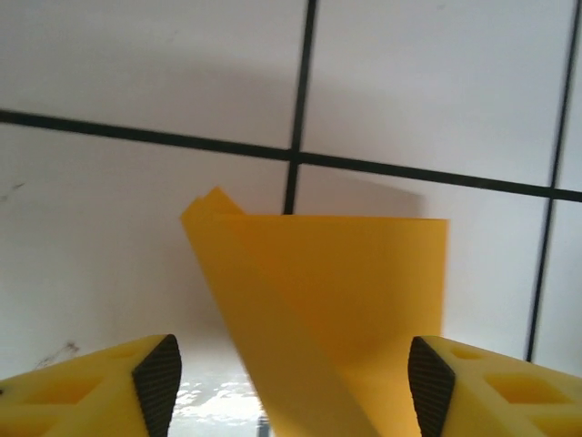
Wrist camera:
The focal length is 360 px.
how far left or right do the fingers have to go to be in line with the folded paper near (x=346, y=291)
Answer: 1.7 centimeters right
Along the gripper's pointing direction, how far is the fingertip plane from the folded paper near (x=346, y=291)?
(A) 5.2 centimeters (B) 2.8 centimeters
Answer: (B) 2.8 centimeters
